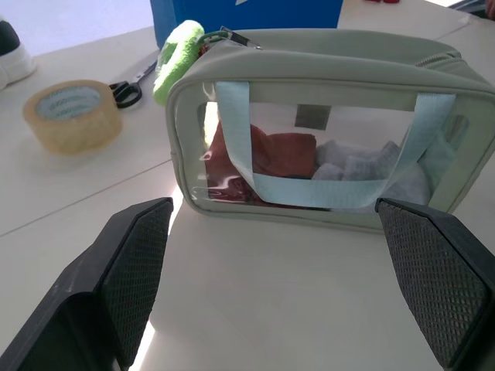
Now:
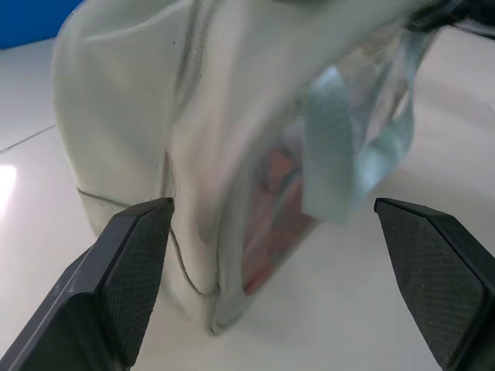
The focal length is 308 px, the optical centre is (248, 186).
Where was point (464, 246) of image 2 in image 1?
on the gripper
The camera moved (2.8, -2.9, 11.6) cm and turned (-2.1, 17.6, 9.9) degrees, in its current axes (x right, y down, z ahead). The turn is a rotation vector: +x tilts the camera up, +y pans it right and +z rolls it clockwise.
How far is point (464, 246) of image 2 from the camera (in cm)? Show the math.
Match in image 1: it moves with the camera, so can't triangulate
Depth by eye: about 6.7 cm
